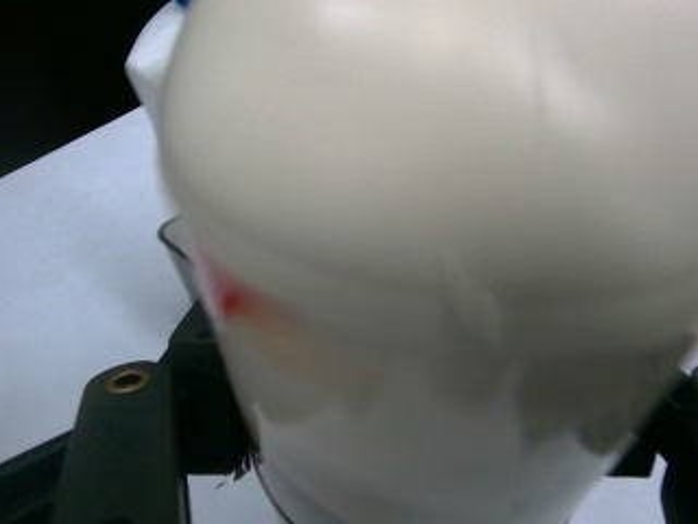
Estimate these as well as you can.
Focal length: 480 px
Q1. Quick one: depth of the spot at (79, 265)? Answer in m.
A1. 0.391 metres.

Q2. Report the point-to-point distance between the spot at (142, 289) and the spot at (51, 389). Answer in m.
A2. 0.093 metres.

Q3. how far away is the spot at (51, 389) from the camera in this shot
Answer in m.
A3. 0.320 metres.

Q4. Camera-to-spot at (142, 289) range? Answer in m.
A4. 0.375 metres.

